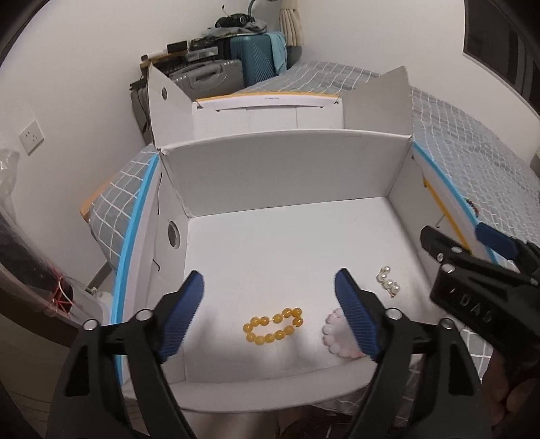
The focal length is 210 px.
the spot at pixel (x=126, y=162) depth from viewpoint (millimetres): 732
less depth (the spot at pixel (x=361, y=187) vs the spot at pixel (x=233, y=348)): spot at pixel (x=233, y=348)
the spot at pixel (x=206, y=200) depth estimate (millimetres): 273
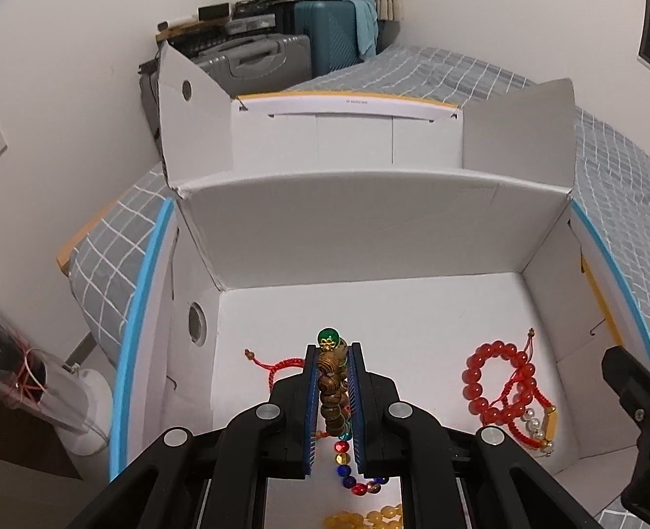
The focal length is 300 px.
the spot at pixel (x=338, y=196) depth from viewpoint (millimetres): 204
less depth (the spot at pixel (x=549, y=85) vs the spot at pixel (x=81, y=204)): spot at pixel (x=549, y=85)
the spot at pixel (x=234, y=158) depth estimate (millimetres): 391
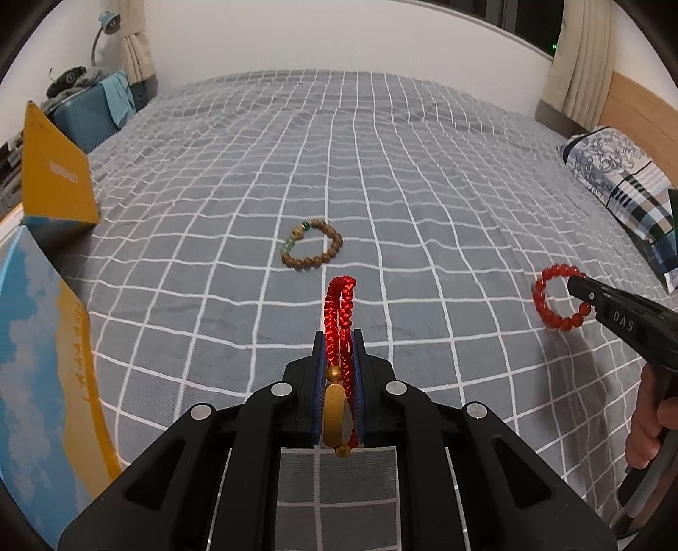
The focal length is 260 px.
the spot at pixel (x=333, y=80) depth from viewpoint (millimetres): 710
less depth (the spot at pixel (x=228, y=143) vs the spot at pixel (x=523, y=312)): spot at pixel (x=523, y=312)
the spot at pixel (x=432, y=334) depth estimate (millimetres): 188
